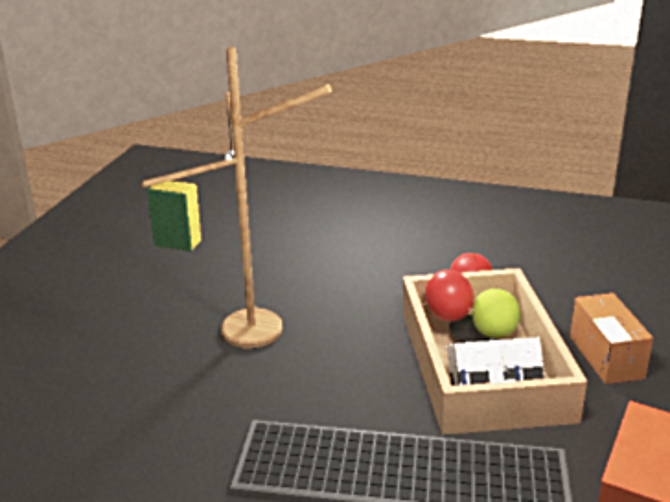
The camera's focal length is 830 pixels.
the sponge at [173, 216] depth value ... 1171 mm
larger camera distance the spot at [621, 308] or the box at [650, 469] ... The spot at [621, 308]
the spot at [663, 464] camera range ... 1075 mm
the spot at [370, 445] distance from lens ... 1155 mm
